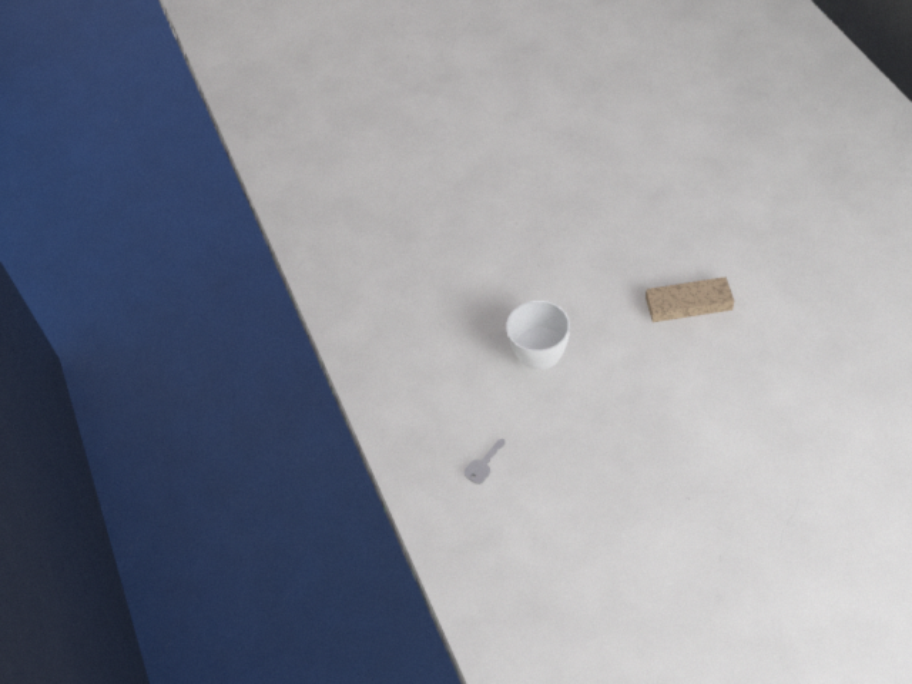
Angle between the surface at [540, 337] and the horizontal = 0°
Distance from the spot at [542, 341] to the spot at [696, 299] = 142 mm
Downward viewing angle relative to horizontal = 54°
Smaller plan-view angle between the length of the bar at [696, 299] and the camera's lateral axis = 7°
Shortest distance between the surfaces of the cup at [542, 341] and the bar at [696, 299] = 80 mm
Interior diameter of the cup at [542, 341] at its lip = 51 mm
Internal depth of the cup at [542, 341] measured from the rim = 30 mm
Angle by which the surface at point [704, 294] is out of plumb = 90°
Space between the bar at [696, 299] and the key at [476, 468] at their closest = 177 mm
